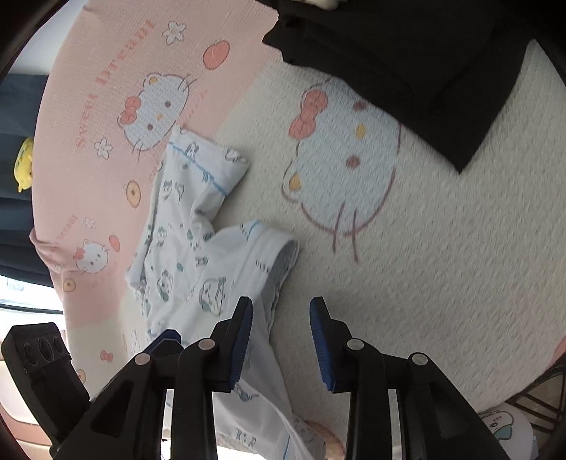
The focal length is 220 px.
> Depth check: which is nearer the camera, the leg hem @ column 279, row 262 or pixel column 235, row 208?
The leg hem @ column 279, row 262.
> Give the depth of pixel column 121, row 184 relative to the camera. Answer in metres.
0.399m.
> I'm wondering how far pixel column 121, row 184 is from pixel column 458, row 187. Answer in metres.
0.580m.
> Please tell me whether pixel column 458, row 187 or pixel column 375, row 122 is farther from the camera.
Pixel column 375, row 122.
